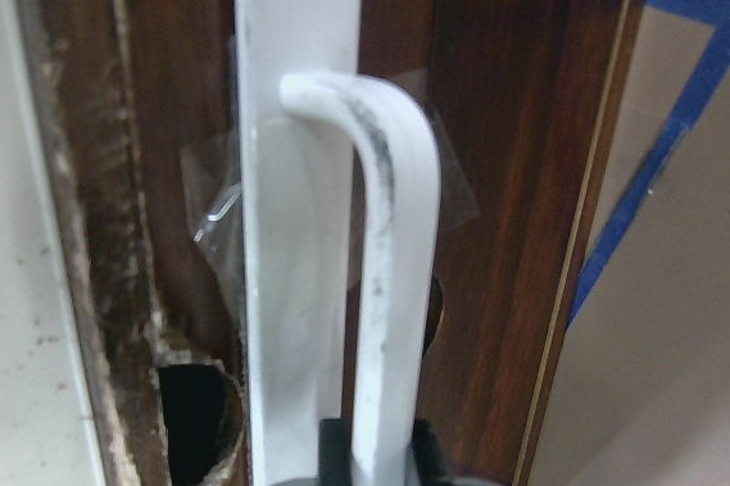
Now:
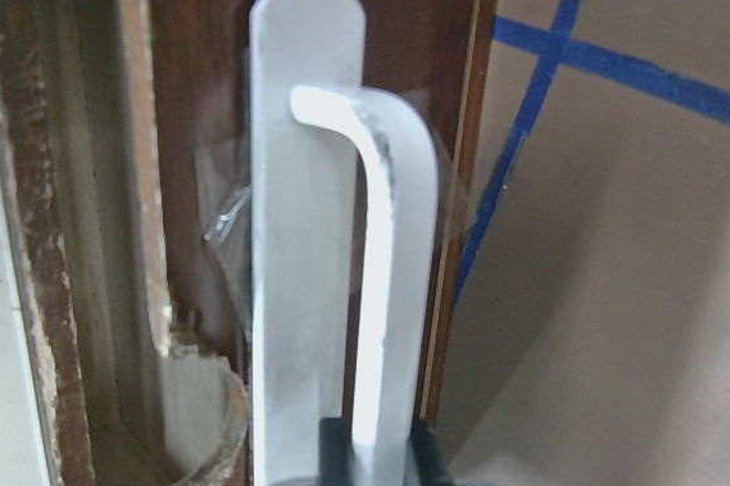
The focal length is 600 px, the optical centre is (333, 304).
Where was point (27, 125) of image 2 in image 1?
[103, 175]
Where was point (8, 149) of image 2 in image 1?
[77, 213]
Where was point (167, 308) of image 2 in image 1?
moved
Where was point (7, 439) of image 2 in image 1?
out of view
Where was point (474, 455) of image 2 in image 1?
out of view
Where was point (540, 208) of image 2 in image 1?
[701, 219]
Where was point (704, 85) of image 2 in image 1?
out of view
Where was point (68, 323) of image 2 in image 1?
[157, 431]
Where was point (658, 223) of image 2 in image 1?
out of view
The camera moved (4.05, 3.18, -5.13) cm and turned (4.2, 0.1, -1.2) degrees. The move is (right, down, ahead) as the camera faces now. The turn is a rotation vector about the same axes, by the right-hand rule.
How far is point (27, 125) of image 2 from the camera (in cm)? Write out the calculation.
In image 1: (103, 175)
Lens distortion: small
Without the rotation = (103, 175) rotated by (-4.2, -0.1, 1.2) degrees = (107, 216)
Disparity in y = 216 - 125 = 91 px
Pixels from centre = 216 - 304 = -88 px
Depth = (focal length · move down - pixels from centre · move ahead) / disparity = (600 · 3.18 - (-88) · (-5.13)) / 91 = (1908 - 451.44) / 91 = 1456.56 / 91 = 16.0 cm
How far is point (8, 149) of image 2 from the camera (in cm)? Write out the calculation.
In image 1: (77, 213)
Lens distortion: small
Without the rotation = (77, 213) rotated by (-4.2, -0.1, 1.2) degrees = (79, 252)
Disparity in y = 252 - 149 = 103 px
Pixels from centre = 252 - 304 = -52 px
Depth = (focal length · move down - pixels from centre · move ahead) / disparity = (600 · 3.18 - (-52) · (-5.13)) / 103 = (1908 - 266.76) / 103 = 1641.24 / 103 = 15.9 cm
